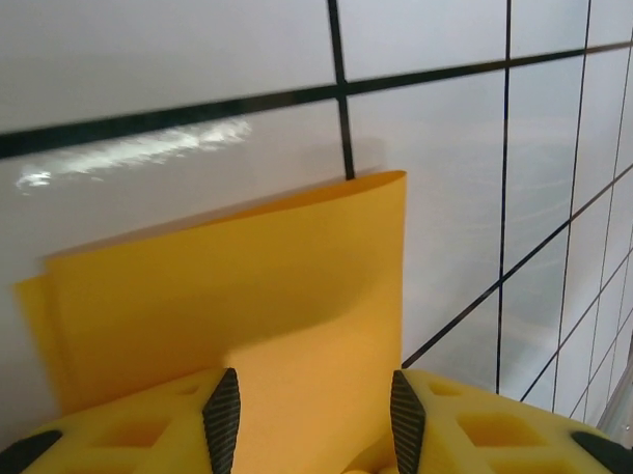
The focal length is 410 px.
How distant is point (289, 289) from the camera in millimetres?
104

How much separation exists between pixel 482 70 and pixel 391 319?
0.328 ft

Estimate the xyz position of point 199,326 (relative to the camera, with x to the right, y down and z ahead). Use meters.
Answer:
(-0.025, 0.019, 0.089)

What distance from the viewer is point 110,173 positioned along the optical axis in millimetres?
72

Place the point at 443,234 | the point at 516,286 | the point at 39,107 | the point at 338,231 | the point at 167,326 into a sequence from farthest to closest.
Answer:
the point at 516,286 > the point at 443,234 > the point at 338,231 > the point at 167,326 > the point at 39,107

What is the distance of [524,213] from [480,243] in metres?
0.05

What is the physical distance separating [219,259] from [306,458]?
0.07m

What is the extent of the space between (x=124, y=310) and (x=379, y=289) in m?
0.08

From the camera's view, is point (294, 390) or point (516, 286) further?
point (516, 286)

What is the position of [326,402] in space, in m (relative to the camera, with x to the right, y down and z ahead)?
(0.003, 0.050, 0.123)

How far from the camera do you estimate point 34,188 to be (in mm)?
65

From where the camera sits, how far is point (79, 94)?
0.07 m

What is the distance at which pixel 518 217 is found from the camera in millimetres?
204

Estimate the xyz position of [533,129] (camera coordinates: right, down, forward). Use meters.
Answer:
(0.105, -0.052, 0.199)

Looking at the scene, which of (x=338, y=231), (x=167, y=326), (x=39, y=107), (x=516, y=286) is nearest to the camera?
(x=39, y=107)

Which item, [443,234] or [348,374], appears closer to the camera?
[348,374]

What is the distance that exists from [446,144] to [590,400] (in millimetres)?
409

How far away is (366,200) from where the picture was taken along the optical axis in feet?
0.38

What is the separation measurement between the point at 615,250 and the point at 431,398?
395mm

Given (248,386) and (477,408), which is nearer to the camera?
(477,408)

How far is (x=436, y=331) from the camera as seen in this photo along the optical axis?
6.53 inches

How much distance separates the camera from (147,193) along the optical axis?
78mm

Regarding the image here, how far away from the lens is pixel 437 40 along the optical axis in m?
0.13
